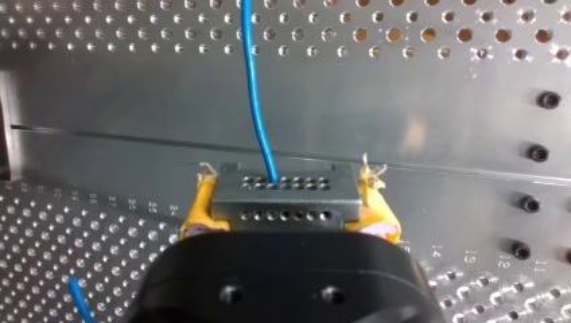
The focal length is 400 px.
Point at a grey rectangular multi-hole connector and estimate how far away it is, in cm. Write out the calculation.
Location: (311, 202)
Endpoints: (213, 197), (358, 197)
Size in pixels = 358 - 213 = 145 px
Physical size: about 4.1 cm
Depth = focal length * physical size / size in pixels = 400 * 4.1 / 145 = 11.3 cm
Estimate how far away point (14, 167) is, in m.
0.37
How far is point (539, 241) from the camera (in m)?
0.24
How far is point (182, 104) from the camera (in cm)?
30.3
